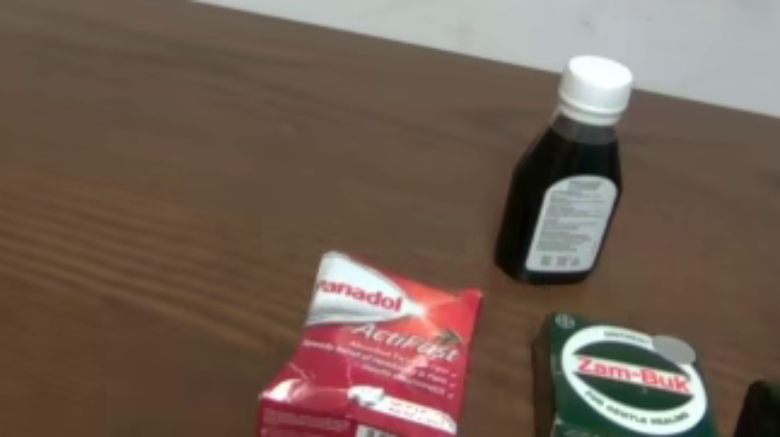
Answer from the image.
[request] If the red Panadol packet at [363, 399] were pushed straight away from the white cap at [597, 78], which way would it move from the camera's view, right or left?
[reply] Left
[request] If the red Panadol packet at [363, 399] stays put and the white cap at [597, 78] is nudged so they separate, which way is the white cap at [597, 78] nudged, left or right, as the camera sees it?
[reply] Right
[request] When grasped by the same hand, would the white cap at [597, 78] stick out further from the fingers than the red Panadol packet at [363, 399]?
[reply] No
